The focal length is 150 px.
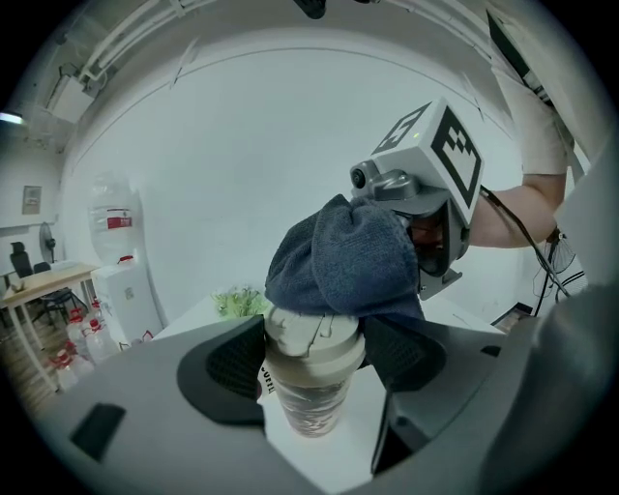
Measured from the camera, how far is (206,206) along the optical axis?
23.10 inches

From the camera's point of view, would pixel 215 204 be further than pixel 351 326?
Yes

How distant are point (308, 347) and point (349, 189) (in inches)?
24.91

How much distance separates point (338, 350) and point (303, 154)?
683mm

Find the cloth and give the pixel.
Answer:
(338, 262)

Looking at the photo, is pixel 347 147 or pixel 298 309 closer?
pixel 298 309

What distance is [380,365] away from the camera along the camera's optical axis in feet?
0.211

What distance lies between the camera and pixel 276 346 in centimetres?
7.5

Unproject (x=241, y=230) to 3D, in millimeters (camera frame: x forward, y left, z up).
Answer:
(609, 315, 64)

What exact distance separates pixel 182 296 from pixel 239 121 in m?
0.974

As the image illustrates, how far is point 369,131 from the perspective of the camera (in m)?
0.571

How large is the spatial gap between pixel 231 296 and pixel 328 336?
15.77 inches

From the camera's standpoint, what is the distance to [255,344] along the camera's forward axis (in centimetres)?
7.1

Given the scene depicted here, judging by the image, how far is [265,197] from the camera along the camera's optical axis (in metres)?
0.595

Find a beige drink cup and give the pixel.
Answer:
(308,388)

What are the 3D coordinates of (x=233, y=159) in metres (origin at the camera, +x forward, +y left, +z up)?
(0.564, 0.360, 0.394)

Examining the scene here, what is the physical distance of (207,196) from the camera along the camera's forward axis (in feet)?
1.906

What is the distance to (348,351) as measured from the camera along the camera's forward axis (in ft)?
0.249
